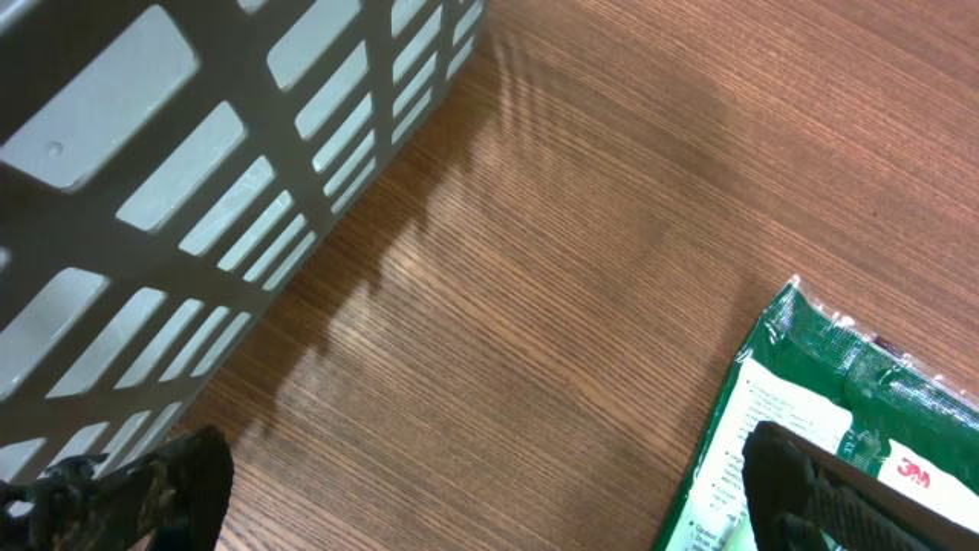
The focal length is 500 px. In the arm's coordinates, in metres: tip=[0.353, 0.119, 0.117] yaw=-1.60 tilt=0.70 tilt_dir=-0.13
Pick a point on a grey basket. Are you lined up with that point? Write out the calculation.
Grey basket: at (144, 244)
Spot straight below the gripper: (463, 422)
Error right in the image: about -0.064 m
Error up in the image: about 0.038 m
Image right, in the arm's axes = (cos(yaw), sin(yaw)) = (cos(-1.60), sin(-1.60)) = (-0.029, -1.000)
Image up, in the arm's axes = (-sin(yaw), cos(yaw)) = (1.000, -0.029)
Move = error right * image right + error up * image up = -0.064 * (-0.029, -1.000) + 0.038 * (1.000, -0.029) = (0.040, 0.063) m
Goal = tip + move = (0.353, 0.119) + (0.040, 0.063) = (0.393, 0.182) m
Length of the move = sqrt(0.040^2 + 0.063^2) = 0.075 m
Lined up (within 0.02 m)? 0.075 >= 0.02, so no
